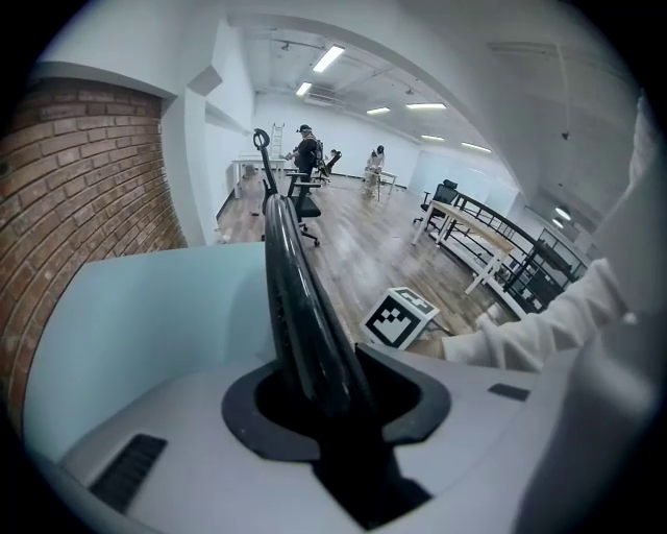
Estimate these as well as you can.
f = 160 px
the surface at column 352, row 338 to the surface at column 231, row 223 dist:
2.20 m
the surface at column 370, row 218 rearward offset from the surface at column 352, row 338:
1.95 m
proximity winner the surface at column 377, row 236 vs the surface at column 431, row 310:
the surface at column 431, row 310
